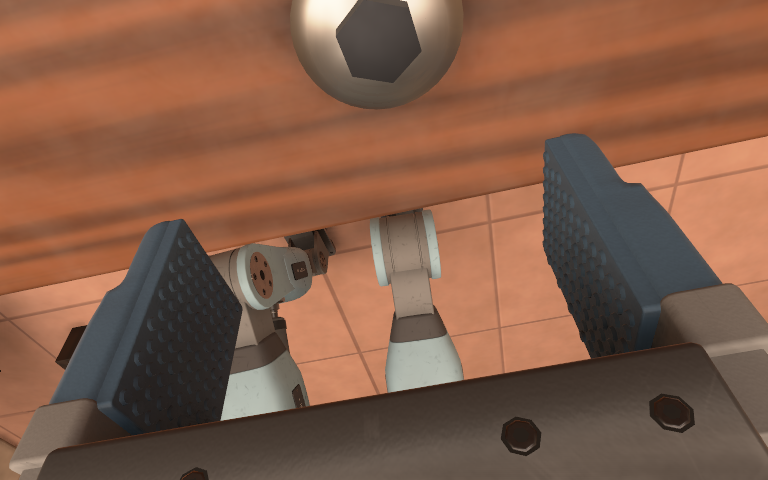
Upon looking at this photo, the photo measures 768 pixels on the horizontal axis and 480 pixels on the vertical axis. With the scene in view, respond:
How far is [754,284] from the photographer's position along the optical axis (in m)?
1.755

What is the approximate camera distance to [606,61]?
0.336 metres

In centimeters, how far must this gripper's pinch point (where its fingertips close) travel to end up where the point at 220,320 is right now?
4.8

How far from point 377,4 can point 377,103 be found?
0.064 m

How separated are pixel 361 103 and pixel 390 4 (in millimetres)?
67

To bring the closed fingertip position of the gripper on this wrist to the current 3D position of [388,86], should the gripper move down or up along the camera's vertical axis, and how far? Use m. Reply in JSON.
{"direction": "up", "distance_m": 0.092}

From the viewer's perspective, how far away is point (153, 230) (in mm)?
121

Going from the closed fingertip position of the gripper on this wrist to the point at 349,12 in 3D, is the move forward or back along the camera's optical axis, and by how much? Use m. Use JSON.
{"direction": "forward", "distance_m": 0.129}

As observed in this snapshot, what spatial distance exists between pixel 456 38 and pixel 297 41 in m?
0.092

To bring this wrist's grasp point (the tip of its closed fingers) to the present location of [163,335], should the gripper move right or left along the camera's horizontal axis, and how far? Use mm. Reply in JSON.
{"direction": "left", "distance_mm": 45}

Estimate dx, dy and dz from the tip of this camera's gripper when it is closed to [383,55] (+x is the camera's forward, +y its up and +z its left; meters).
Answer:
(0.134, 0.100, -0.002)

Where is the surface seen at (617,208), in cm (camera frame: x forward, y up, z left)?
(9.1, 0.6, -4.4)

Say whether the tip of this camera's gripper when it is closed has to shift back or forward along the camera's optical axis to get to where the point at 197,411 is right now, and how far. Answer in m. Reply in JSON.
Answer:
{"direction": "back", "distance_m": 0.019}

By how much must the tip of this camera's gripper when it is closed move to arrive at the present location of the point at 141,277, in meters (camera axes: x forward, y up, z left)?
(-0.023, -0.010, 0.052)

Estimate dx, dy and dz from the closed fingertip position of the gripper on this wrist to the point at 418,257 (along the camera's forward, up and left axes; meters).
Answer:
(0.715, -0.032, -0.063)

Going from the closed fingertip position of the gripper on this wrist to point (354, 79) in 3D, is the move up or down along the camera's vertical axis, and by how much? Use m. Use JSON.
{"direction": "up", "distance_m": 0.094}

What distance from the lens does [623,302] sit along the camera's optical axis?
84mm

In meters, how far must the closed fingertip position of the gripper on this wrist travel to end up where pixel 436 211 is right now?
1.315

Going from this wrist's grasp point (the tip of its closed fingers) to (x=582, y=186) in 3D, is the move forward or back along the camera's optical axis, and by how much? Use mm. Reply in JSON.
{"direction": "back", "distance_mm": 32}

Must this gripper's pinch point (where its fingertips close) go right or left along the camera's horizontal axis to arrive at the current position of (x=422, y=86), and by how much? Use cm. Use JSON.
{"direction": "right", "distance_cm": 2.6}
